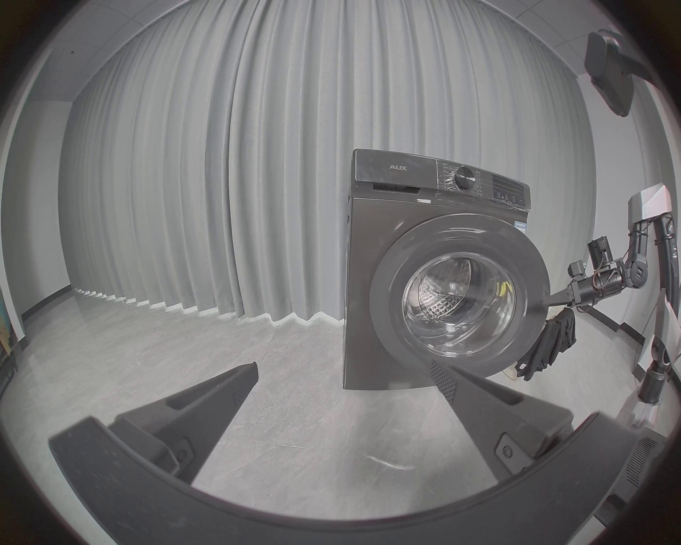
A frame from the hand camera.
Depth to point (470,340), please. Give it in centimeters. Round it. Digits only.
56

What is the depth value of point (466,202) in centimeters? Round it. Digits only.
42

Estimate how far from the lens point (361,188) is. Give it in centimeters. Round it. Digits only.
43

